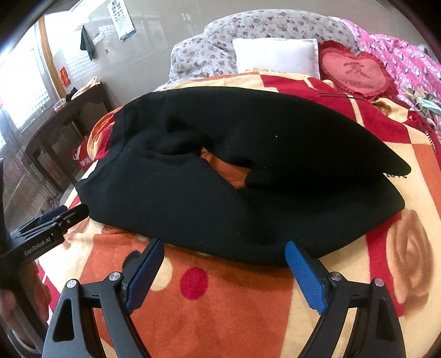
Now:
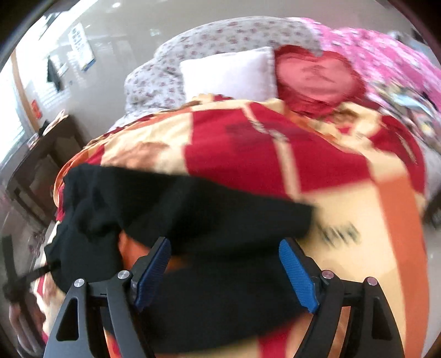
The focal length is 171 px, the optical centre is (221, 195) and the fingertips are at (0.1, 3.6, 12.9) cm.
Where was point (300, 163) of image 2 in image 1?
[365, 116]
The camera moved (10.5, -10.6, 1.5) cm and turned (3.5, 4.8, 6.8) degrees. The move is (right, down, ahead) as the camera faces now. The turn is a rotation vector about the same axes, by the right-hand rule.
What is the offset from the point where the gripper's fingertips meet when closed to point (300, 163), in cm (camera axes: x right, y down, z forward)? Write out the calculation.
Match in image 1: (365, 116)
Lens distortion: too large to triangulate
Depth ≈ 19.4 cm
Right of the camera ≈ 9.9 cm
Down from the camera ≈ -4.0 cm
Offset = (right, down, depth) − fingertips = (9.9, -4.0, 19.4) − (0.1, 3.6, 12.9) = (9.8, -7.6, 6.5) cm
If I closed now, would that point be between the fingertips? no
